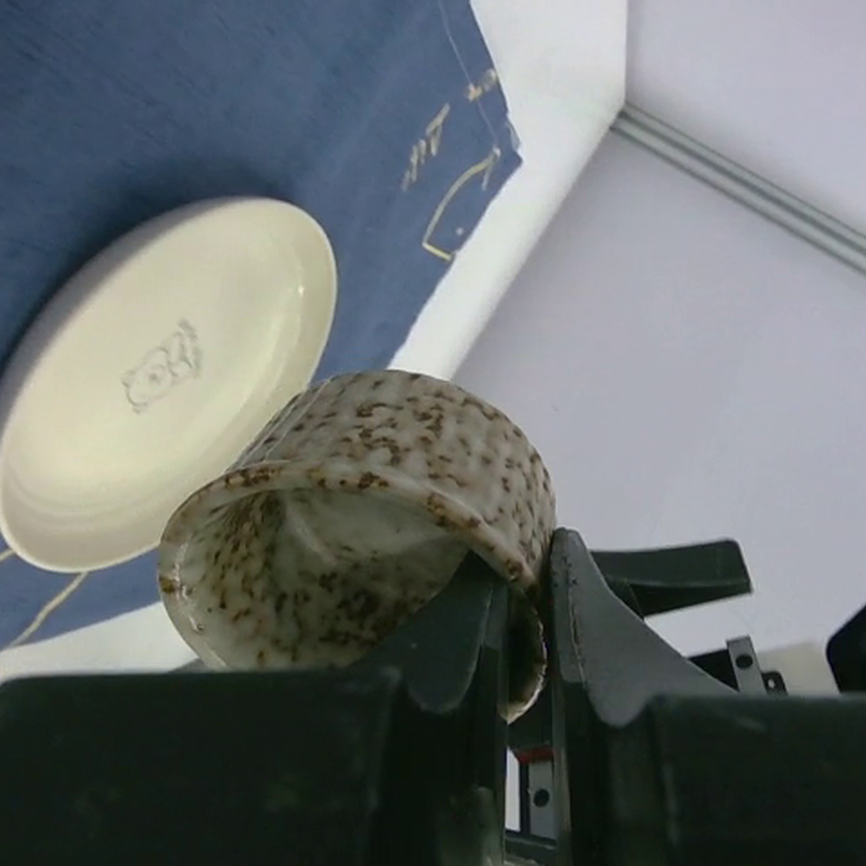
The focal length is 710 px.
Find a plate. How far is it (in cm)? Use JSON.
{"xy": [147, 374], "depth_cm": 32.8}
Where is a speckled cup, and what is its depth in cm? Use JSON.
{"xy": [388, 473], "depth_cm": 10.5}
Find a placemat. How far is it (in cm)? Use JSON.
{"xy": [94, 116], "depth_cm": 23.3}
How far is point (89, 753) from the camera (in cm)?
3.1
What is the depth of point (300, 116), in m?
0.324
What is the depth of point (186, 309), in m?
0.327
